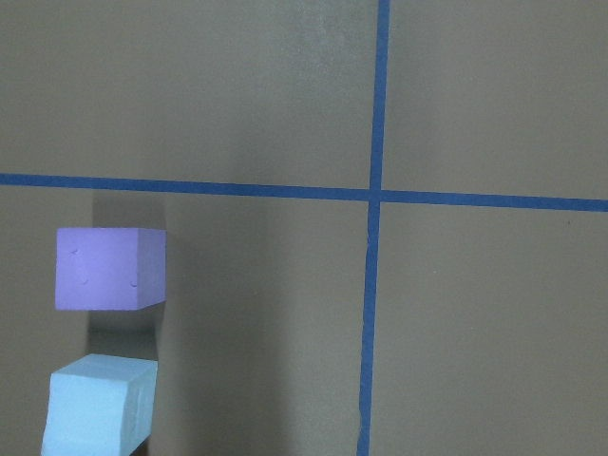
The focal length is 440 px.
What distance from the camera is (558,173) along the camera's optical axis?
38.2cm

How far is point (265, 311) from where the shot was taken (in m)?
0.38

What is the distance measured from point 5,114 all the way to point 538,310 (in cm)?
50.5

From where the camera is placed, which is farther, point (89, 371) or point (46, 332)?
point (46, 332)

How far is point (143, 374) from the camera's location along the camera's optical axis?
352 millimetres

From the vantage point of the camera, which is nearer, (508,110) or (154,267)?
(154,267)

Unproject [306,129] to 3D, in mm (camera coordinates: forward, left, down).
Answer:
(389, -2, -86)

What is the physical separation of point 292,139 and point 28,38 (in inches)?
10.19

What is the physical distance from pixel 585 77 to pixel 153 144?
1.269 ft

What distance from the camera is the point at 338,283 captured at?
38.4cm

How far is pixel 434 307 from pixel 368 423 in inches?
4.55

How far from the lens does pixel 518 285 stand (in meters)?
0.38

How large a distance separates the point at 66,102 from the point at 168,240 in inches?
6.18

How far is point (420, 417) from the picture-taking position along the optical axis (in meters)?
0.38

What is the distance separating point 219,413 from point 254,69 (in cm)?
30.5

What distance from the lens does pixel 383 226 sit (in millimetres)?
384

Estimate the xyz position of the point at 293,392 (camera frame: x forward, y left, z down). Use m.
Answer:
(0.381, 0.010, 0.145)

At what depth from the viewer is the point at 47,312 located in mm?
389

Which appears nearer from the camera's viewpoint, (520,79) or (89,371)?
(89,371)

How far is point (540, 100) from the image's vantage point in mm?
384

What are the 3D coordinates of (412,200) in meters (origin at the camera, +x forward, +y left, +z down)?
(0.384, -0.095, -0.022)
